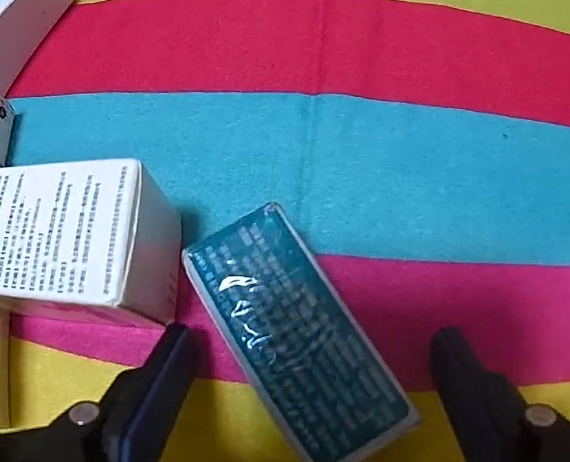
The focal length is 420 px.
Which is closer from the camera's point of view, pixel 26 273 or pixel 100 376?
pixel 26 273

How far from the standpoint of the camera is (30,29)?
171 millimetres

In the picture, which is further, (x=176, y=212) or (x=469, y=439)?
(x=176, y=212)

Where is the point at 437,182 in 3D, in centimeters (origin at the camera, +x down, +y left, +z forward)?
(-1.7, -5.4, 14.3)

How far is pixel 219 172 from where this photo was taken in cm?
14.9

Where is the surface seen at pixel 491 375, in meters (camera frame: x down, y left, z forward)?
(0.034, -0.046, 0.084)

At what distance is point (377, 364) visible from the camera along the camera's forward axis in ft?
0.316

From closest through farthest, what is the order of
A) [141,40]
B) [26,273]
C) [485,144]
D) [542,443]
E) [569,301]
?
[542,443] < [26,273] < [569,301] < [485,144] < [141,40]

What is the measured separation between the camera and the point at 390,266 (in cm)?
13.3

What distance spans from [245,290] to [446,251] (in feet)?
0.231

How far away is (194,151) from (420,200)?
0.274ft

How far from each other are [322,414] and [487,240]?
84 mm

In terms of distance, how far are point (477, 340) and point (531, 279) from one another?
3.0 cm

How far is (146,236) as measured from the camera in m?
0.107

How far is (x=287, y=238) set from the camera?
10.7 centimetres

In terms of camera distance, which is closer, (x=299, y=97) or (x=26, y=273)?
(x=26, y=273)

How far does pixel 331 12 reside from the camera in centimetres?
17.6

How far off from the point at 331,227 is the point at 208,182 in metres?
0.046

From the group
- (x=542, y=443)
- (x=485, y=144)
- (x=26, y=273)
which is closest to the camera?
(x=542, y=443)

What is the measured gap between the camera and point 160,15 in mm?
183

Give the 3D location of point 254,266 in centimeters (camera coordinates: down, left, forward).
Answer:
(0.9, 0.8, 10.5)

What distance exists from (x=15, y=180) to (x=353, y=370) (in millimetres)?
107

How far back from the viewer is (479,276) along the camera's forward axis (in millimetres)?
130
